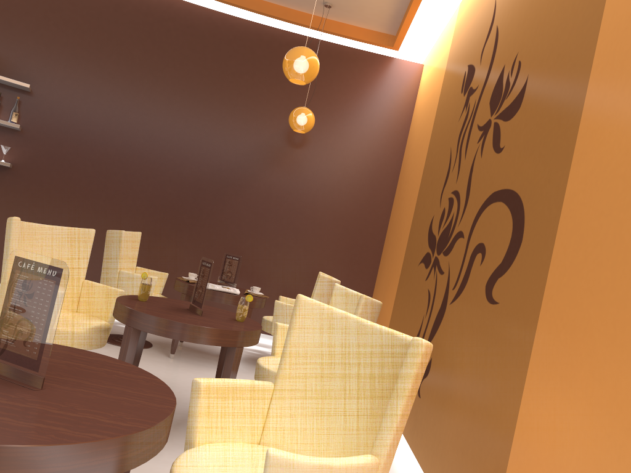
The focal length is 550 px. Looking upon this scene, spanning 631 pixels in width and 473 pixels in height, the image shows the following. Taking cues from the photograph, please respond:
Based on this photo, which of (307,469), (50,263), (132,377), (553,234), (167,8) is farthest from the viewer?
(167,8)

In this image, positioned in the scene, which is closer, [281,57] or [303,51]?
[303,51]

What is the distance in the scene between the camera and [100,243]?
6.36 m

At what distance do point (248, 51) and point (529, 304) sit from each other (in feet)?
17.7

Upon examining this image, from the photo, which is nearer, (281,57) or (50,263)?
(50,263)

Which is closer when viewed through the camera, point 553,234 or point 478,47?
point 553,234

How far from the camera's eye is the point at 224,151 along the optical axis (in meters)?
6.63

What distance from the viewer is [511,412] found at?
2.17 metres

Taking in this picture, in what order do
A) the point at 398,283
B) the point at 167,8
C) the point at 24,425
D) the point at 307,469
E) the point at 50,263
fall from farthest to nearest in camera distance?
the point at 167,8 → the point at 398,283 → the point at 50,263 → the point at 307,469 → the point at 24,425

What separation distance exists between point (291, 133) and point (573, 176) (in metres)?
4.91

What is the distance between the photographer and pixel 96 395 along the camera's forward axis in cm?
147

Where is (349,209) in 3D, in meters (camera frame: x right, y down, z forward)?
(0.42, -0.33, 6.75)

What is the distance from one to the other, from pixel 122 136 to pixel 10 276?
5.27m

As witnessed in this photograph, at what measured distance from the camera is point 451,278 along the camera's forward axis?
344cm

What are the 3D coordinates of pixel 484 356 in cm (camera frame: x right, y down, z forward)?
(80, 57, 260)

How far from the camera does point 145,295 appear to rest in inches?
128

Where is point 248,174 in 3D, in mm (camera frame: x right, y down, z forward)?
(-823, -756, 6669)

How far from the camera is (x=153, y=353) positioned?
4.89m

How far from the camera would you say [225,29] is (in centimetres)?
664

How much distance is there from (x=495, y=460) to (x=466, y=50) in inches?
135

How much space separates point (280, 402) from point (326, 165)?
4.97 meters

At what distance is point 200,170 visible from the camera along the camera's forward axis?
6594mm

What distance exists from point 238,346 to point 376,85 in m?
4.68
